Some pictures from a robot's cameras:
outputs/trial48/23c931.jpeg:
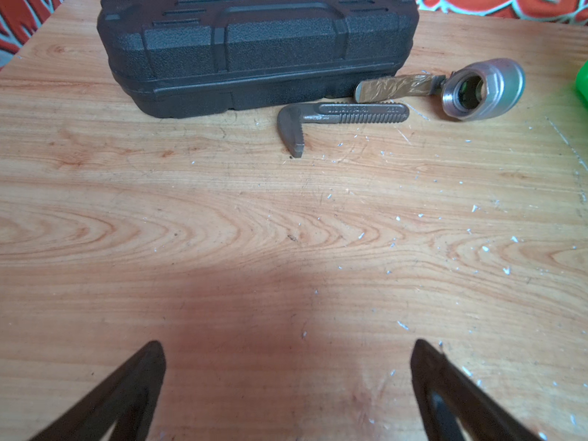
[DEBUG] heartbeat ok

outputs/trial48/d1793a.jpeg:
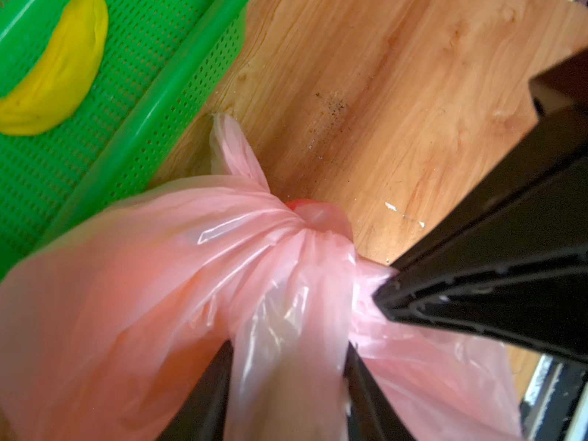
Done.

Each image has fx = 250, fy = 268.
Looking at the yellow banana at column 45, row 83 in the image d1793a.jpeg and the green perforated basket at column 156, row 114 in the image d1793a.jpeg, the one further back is the yellow banana.
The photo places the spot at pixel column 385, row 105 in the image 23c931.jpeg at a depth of 22.7 cm.
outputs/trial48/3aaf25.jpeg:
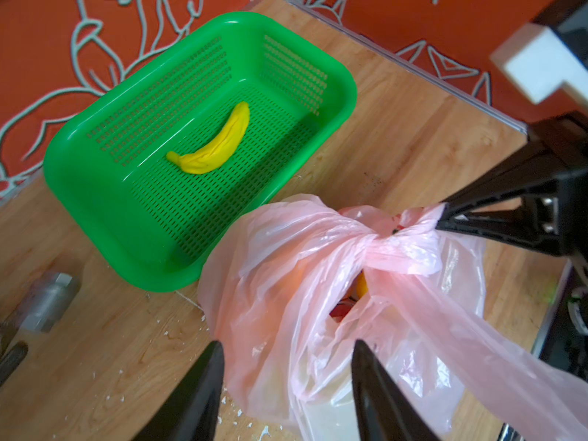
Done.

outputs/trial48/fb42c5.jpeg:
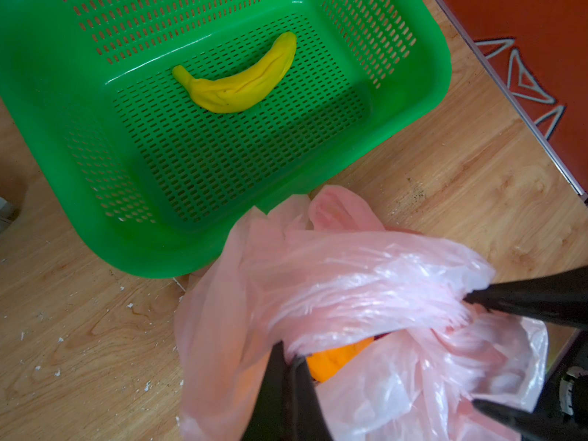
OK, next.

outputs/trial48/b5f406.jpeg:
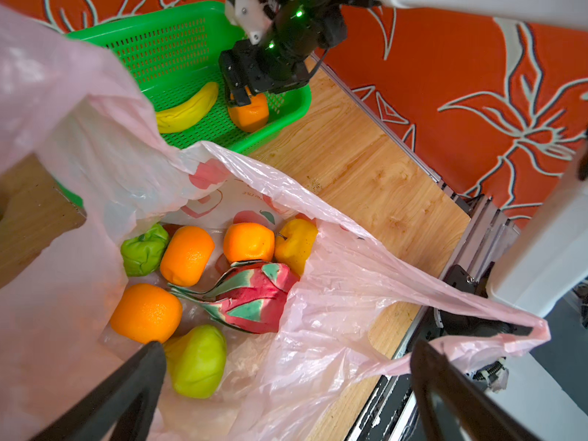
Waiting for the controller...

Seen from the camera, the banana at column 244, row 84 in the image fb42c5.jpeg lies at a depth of 27.2 cm.
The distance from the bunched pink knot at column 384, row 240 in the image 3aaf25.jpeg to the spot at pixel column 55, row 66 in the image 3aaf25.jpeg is 49.6 cm.
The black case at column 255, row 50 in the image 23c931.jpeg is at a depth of 17.8 cm.
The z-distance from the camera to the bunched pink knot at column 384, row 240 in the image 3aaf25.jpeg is 17.3 cm.
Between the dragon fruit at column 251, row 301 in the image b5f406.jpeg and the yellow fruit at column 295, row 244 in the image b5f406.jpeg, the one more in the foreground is the dragon fruit.
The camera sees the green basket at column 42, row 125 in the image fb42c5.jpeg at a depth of 16.3 cm.
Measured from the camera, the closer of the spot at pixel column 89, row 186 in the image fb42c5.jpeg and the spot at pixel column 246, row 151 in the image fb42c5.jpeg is the spot at pixel column 89, row 186 in the image fb42c5.jpeg.
